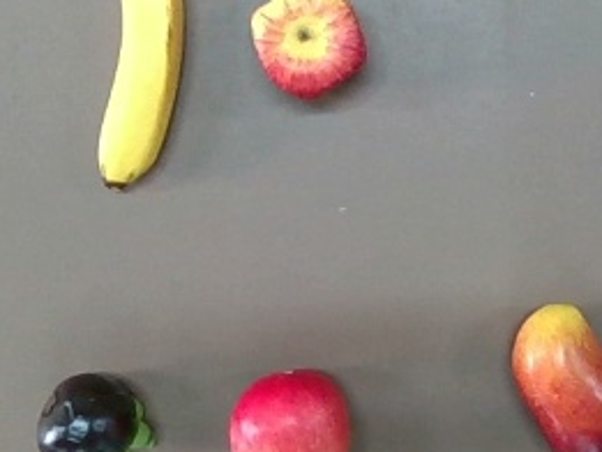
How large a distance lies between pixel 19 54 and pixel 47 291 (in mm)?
155

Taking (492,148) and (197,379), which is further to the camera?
(197,379)

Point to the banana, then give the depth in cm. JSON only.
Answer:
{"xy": [144, 31], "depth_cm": 56.5}

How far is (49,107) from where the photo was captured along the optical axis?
2.000 ft

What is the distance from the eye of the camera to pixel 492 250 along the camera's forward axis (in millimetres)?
586

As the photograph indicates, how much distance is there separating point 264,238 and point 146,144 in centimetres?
9.5

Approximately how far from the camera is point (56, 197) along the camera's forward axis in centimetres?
61.8

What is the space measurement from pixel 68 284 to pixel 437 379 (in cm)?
25.4

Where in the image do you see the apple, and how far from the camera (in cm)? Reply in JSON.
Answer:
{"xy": [310, 40], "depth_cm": 52.7}

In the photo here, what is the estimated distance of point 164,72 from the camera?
571mm

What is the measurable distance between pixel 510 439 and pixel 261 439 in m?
0.175

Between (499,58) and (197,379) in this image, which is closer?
(499,58)

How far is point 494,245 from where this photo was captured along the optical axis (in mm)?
586

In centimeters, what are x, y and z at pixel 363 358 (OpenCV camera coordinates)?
(4.3, 9.0, 60.8)

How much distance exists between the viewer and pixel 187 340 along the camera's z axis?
621 millimetres

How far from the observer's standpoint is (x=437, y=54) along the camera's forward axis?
0.573 metres

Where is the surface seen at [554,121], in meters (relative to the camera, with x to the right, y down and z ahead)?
(0.166, -0.069, 0.569)

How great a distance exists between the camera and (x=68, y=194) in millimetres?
616
